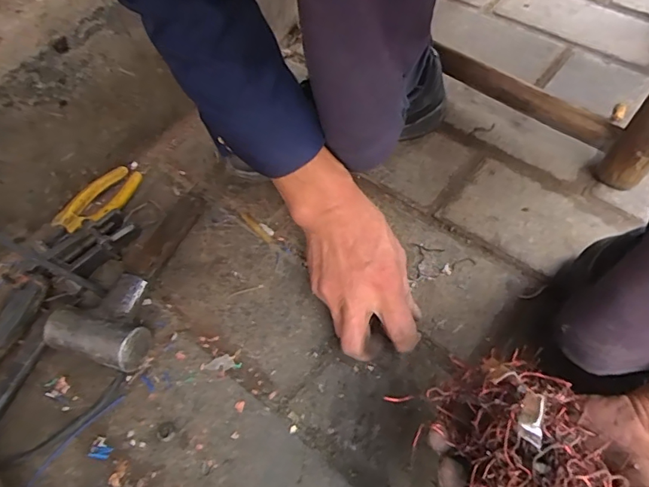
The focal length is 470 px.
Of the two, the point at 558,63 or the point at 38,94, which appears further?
the point at 558,63

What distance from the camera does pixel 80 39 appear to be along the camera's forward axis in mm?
453

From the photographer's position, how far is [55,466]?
385 millimetres

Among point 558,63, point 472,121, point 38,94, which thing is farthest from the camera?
point 558,63

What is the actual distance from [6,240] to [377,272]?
1.317ft

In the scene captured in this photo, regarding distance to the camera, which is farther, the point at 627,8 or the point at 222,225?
the point at 627,8

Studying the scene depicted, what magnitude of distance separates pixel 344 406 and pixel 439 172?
0.954 ft

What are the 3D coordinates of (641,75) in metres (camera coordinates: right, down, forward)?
(0.419, -0.222, 0.651)

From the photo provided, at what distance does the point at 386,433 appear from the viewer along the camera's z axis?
0.398 meters

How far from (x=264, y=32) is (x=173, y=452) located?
34.4cm

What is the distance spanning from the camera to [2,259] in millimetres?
503

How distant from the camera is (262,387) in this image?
42.3 centimetres

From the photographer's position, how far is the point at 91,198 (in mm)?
541

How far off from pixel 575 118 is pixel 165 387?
511 mm

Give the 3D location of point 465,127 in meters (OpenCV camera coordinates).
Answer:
(0.174, -0.144, 0.598)

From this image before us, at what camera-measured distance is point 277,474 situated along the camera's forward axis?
38.2 centimetres

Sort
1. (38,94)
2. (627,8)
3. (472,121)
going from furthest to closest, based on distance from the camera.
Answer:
1. (627,8)
2. (472,121)
3. (38,94)

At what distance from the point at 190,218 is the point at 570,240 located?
39.6 centimetres

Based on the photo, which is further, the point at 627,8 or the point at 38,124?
the point at 627,8

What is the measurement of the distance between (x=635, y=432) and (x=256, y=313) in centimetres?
30.6

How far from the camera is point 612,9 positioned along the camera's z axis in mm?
742

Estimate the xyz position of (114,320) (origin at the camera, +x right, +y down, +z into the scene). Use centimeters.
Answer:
(-18.8, 6.9, 41.7)

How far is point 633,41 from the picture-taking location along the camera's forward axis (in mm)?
701
